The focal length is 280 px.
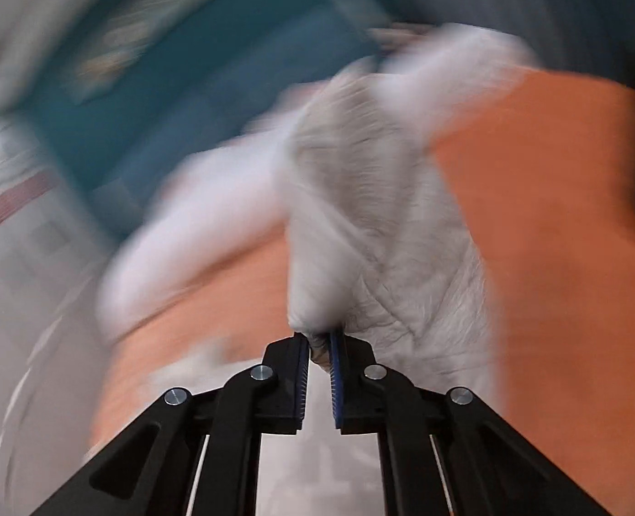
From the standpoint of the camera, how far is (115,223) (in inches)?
64.56

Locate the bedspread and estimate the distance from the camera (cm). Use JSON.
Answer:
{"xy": [547, 204], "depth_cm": 26.2}

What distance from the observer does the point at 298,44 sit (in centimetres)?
125.1

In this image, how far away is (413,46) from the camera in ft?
4.30

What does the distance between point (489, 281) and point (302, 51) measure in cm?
156.2

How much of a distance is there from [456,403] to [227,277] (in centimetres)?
67.7

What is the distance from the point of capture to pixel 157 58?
3.917 feet

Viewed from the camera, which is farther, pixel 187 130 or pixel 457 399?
pixel 187 130

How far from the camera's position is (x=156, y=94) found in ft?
4.22

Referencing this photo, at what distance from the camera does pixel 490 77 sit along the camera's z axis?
622 millimetres

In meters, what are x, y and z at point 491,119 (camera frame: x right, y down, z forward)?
(0.377, -0.295, 0.473)

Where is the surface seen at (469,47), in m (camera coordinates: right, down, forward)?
(0.480, -0.654, 0.608)

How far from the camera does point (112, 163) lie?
1.43 metres

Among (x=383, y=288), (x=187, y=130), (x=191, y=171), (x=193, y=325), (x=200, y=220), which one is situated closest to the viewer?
(x=383, y=288)

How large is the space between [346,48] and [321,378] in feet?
5.36

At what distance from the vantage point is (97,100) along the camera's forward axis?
1220mm

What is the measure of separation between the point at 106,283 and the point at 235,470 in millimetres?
1161

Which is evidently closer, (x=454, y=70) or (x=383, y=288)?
(x=383, y=288)
